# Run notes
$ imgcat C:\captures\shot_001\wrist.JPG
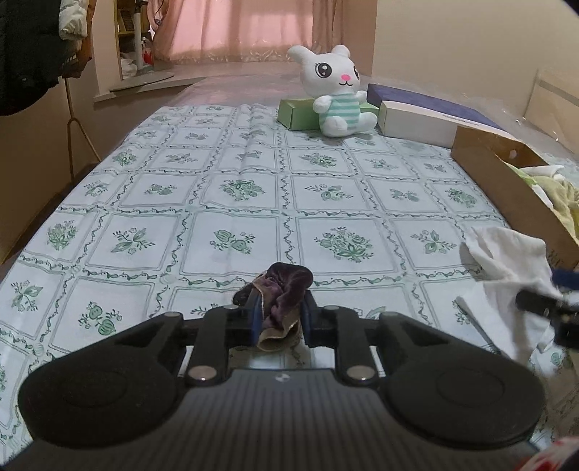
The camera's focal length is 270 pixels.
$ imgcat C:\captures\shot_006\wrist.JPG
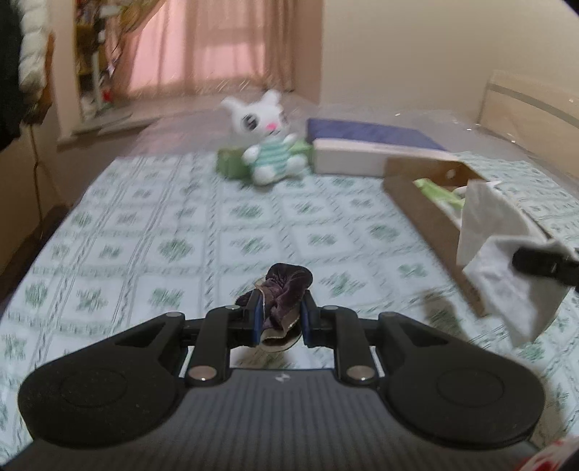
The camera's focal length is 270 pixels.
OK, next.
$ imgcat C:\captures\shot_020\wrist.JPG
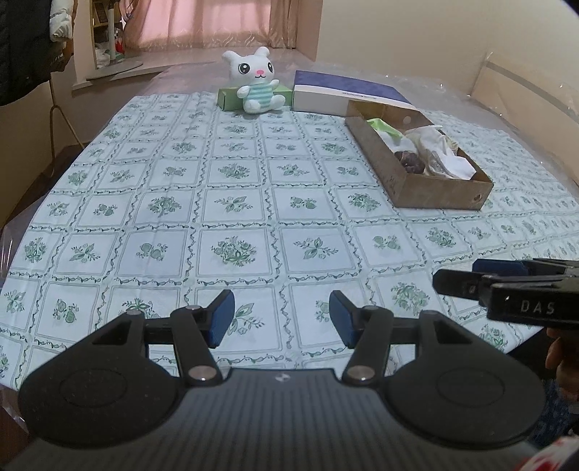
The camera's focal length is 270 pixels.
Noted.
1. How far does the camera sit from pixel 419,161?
0.442 m
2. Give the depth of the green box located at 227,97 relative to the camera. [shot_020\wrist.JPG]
0.617 m
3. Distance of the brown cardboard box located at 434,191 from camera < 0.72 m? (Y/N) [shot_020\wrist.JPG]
Y
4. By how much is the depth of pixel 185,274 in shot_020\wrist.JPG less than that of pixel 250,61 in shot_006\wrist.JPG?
1.427 m
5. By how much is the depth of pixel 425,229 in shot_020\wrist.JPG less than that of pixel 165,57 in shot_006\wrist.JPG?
1.184 m
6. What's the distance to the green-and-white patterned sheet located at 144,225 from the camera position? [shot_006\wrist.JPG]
0.377 m
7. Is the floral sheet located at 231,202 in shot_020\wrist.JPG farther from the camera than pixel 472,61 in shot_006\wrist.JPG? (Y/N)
N
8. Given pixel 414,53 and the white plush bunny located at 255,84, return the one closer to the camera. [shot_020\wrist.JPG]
The white plush bunny located at 255,84
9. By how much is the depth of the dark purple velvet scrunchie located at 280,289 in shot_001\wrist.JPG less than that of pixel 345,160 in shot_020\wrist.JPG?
0.359 m
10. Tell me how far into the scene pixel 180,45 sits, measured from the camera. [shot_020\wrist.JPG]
1.666 m
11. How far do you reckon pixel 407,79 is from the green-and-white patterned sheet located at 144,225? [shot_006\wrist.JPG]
1.520 m
